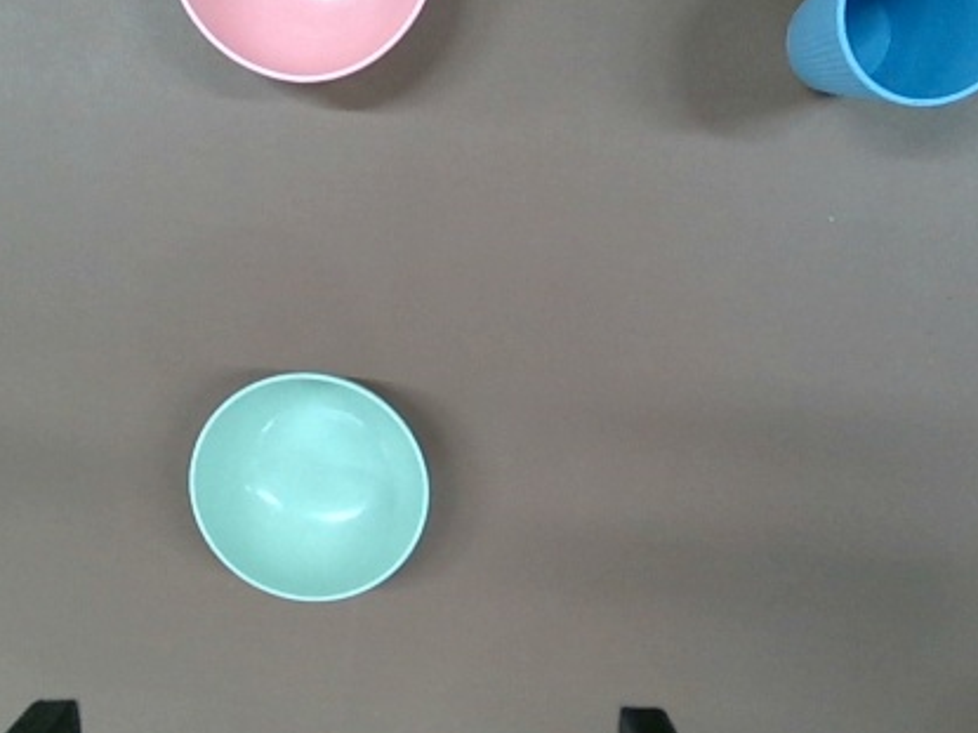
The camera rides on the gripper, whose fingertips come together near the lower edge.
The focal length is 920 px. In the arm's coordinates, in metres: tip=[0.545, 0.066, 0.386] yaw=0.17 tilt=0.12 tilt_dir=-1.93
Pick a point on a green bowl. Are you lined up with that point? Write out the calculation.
Green bowl: pixel (309, 474)
Where the gripper would land: (431, 353)
Gap right in the picture ≈ -0.077 m
Gap up in the picture ≈ -0.075 m
Picture right, in the arm's axes = (cos(yaw), sin(yaw)) = (cos(0.17), sin(0.17)) = (0.986, 0.169)
Picture up, in the arm's axes = (-sin(yaw), cos(yaw)) = (-0.169, 0.986)
Move = gap right × picture right + gap up × picture up = -0.077 × (0.986, 0.169) + (-0.075) × (-0.169, 0.986) = (-0.063, -0.087) m
Goal = tip + move = (0.545, 0.066) + (-0.063, -0.087) = (0.482, -0.021) m
Length of the move = √((-0.063)² + (-0.087)²) = 0.107 m
Lined up (within 0.02 m)? 0.107 ≥ 0.02, so no
